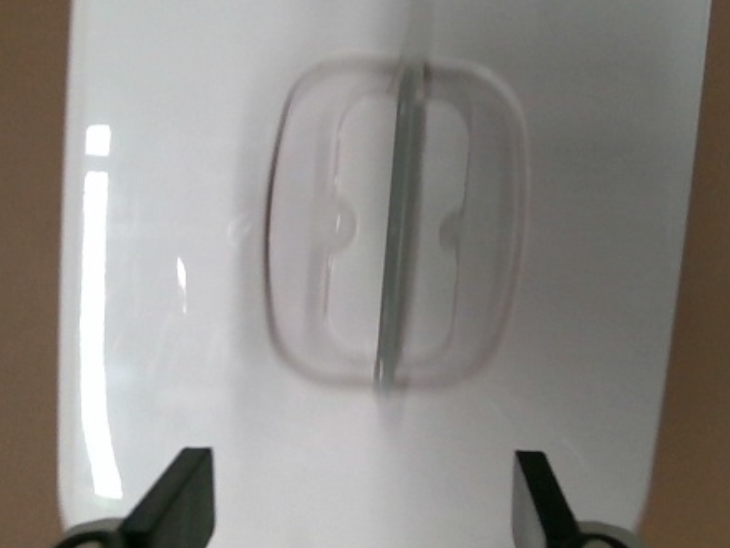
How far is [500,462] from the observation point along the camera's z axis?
269mm

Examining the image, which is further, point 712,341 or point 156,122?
point 712,341

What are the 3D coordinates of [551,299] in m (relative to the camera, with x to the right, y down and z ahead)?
(0.078, 0.011, 0.265)

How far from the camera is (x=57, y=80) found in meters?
0.356

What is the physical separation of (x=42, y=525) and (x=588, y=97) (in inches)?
15.31

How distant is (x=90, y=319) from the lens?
0.831ft

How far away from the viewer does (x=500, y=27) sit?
0.812 feet

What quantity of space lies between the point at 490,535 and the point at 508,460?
32 millimetres

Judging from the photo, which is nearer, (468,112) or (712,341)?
(468,112)

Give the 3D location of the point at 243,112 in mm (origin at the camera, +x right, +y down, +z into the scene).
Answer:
(-47, -63, 248)

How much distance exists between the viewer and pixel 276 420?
261 millimetres

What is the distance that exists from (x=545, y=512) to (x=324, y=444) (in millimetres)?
148

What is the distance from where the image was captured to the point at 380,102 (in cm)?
25.0

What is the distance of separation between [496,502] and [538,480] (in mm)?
142

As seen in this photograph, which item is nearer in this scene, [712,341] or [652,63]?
[652,63]

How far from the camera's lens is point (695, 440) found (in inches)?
17.29

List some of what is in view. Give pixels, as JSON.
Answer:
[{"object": "clear recessed handle", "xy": [395, 228]}]

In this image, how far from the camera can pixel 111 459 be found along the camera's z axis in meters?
0.255
